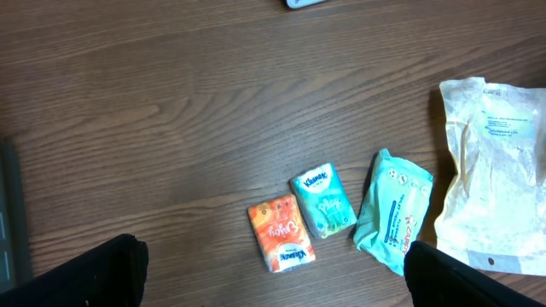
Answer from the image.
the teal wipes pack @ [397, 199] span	0.119 meters.
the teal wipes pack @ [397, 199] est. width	0.069 meters.
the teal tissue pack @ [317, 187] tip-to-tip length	0.073 meters.
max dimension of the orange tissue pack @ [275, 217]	0.074 meters.
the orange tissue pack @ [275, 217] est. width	0.050 meters.
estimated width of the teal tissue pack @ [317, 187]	0.050 meters.
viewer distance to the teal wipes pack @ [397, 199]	0.315 meters.
